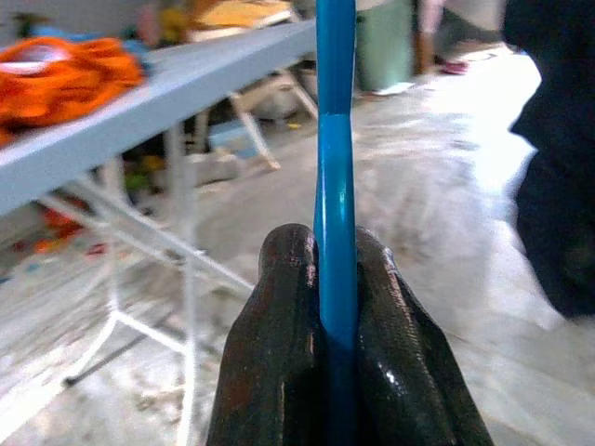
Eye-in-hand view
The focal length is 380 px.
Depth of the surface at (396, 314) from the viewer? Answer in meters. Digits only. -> 0.064
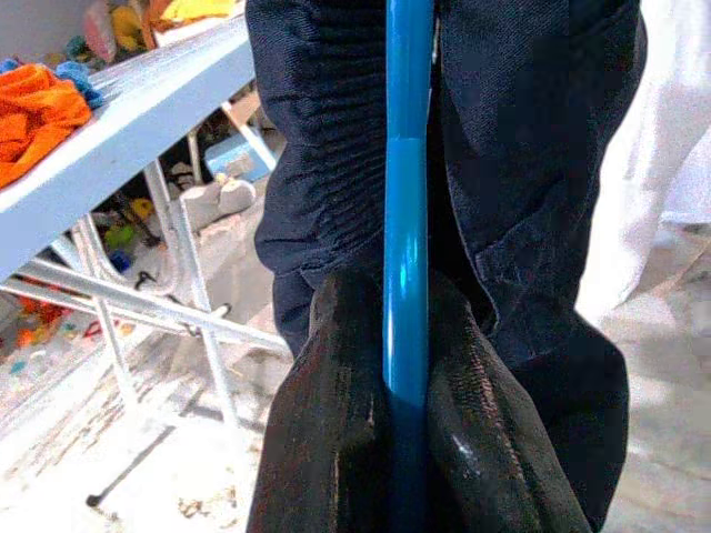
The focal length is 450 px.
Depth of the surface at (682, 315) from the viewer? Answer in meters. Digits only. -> 0.872
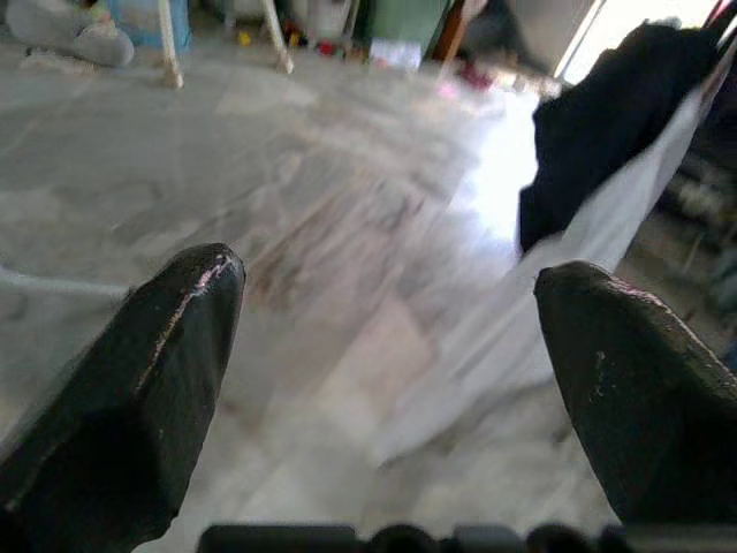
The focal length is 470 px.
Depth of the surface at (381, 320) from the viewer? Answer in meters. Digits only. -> 1.114
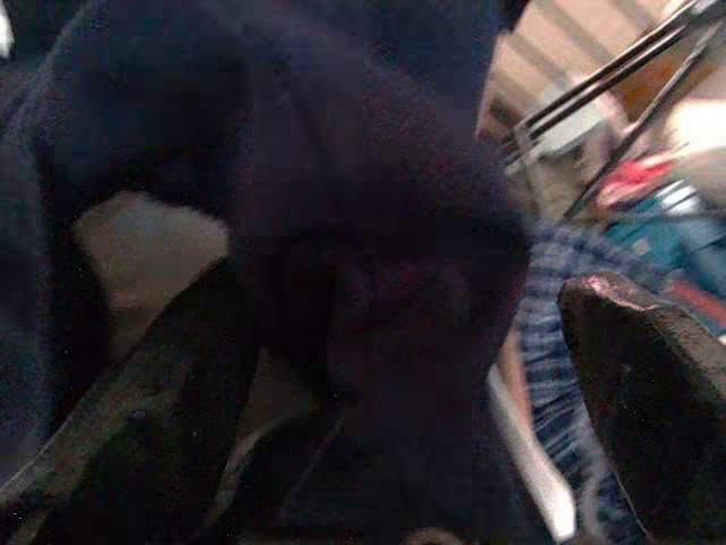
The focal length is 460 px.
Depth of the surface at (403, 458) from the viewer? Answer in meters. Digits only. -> 0.090
